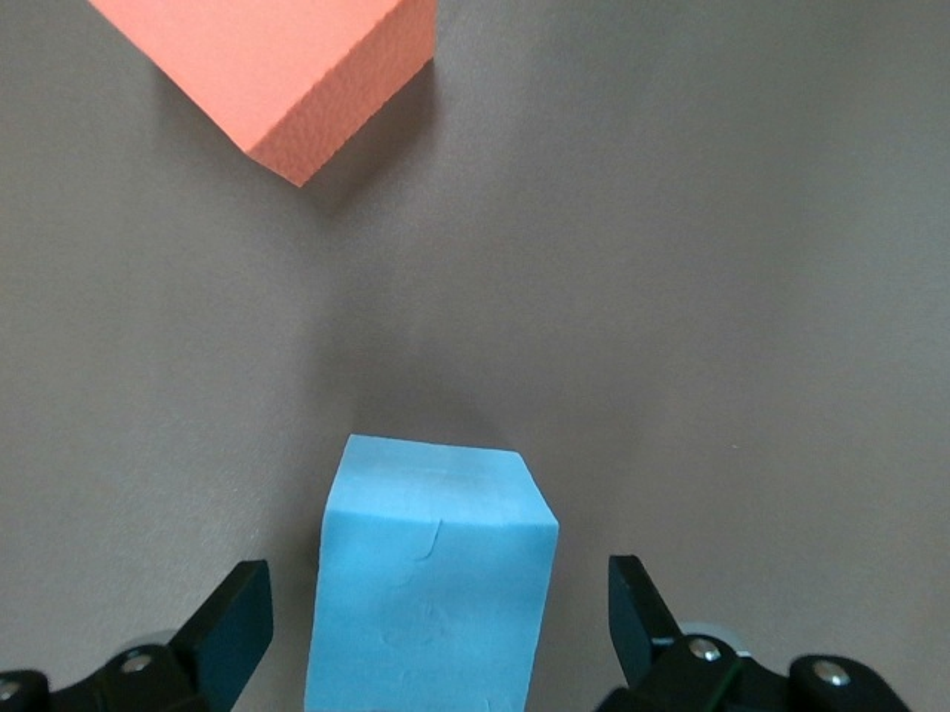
What direction, left or right, puts the gripper in line with the orange block at (x=288, y=74)? left
Tell me the distance from the viewpoint to the orange block at (x=288, y=74). (Unit: millimeters) Number only. 121
How big is the gap between the gripper tips and the blue block at (x=440, y=533) in millimeters? Number only. 31
vertical distance from gripper axis to the orange block at (x=288, y=74) (tool frame) in millimeters? Number only. Use signs: + is down. -124
